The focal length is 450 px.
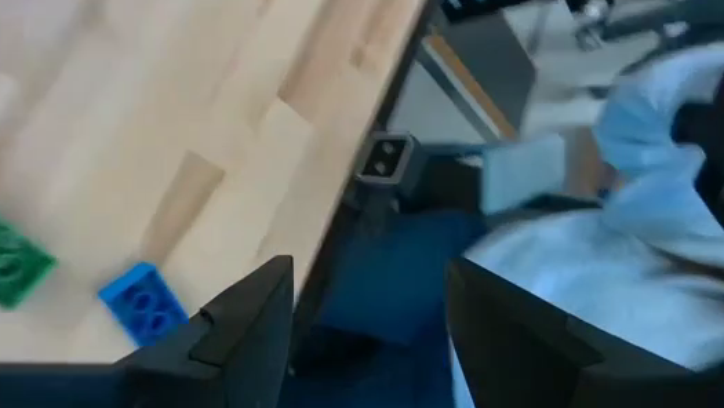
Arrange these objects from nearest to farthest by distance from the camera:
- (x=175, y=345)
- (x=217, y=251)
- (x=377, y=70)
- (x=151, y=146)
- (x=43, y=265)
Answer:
(x=175, y=345)
(x=43, y=265)
(x=151, y=146)
(x=217, y=251)
(x=377, y=70)

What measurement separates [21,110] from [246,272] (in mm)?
168

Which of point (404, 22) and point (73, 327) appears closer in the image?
point (73, 327)

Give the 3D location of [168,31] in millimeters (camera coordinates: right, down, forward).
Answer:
(-121, -108, 270)

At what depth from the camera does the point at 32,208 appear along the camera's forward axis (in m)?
0.23

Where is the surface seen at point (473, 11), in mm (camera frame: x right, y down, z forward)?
(173, -301, 706)

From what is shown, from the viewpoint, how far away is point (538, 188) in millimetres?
704

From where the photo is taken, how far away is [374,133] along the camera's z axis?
1.289ft

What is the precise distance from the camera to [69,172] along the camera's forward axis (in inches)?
9.35

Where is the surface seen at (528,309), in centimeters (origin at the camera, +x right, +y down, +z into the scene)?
(2.9, 1.9, 8.1)

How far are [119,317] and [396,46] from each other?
0.32 meters

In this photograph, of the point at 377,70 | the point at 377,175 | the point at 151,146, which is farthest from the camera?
the point at 377,70

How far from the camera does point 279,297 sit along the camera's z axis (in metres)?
0.08

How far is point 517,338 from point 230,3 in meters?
0.30

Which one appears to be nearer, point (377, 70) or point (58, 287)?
point (58, 287)

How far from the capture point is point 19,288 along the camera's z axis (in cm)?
20.9

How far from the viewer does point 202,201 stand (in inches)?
11.53

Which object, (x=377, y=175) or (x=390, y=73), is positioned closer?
(x=377, y=175)

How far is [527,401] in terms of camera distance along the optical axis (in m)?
0.07

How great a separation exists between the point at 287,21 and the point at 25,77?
177 millimetres

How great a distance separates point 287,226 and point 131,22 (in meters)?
0.17

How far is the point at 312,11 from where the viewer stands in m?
0.34
